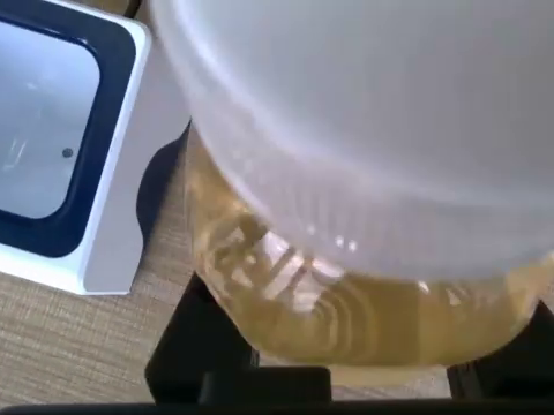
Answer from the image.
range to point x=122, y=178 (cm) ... 15.0
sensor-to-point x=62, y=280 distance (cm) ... 14.1
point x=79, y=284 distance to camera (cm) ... 14.4
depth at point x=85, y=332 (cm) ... 18.8
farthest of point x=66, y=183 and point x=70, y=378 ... point x=70, y=378
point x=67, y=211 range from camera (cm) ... 13.9
